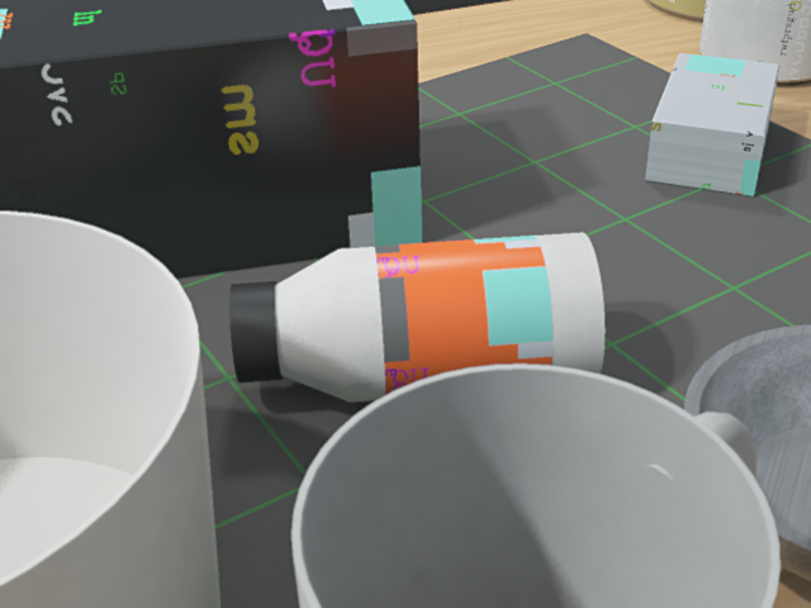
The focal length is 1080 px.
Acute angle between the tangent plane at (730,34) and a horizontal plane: 90°
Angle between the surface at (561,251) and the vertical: 85°
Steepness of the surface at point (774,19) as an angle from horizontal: 90°
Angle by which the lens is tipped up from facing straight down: 54°
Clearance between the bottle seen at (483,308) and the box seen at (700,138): 4 inches
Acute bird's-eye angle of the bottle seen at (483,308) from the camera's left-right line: 5°
